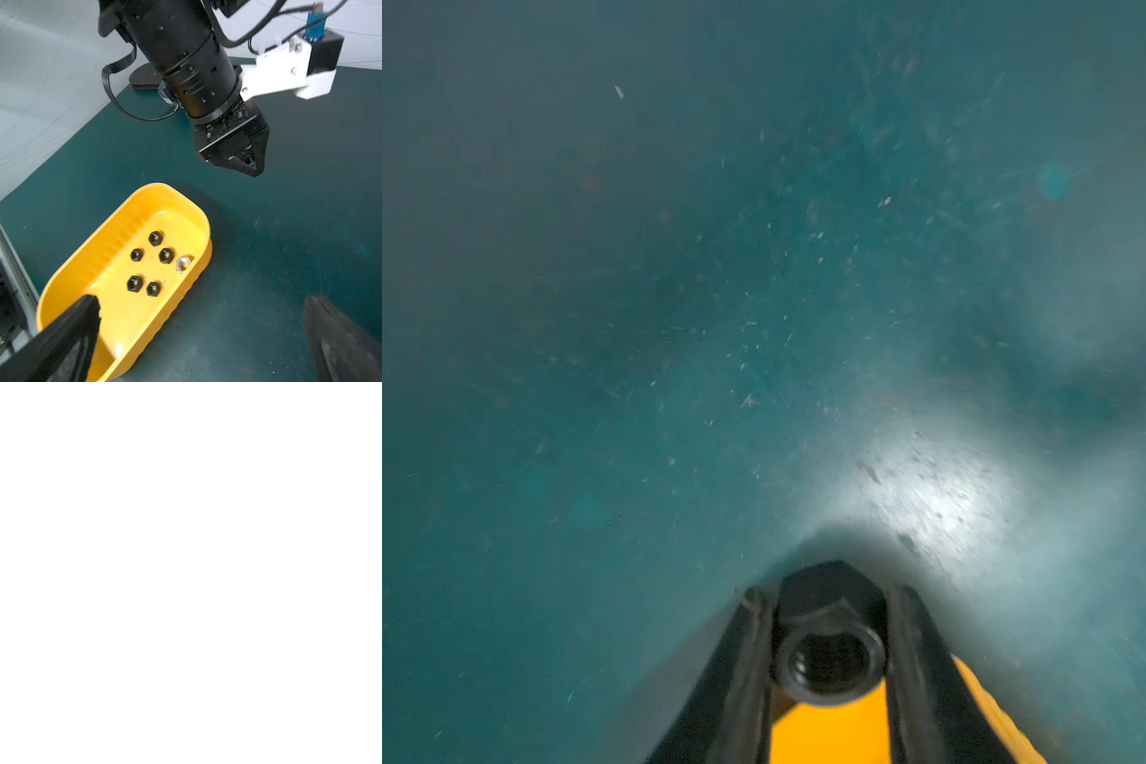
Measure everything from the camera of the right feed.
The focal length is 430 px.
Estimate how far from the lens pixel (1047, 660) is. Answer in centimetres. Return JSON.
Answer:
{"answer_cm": 20.0}
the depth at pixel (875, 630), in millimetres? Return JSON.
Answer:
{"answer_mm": 86}
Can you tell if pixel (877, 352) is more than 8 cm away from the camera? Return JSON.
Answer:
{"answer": true}
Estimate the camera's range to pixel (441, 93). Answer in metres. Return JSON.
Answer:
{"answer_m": 0.169}
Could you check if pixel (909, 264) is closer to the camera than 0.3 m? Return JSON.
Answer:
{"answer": true}
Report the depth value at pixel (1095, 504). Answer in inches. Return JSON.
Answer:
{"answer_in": 7.1}
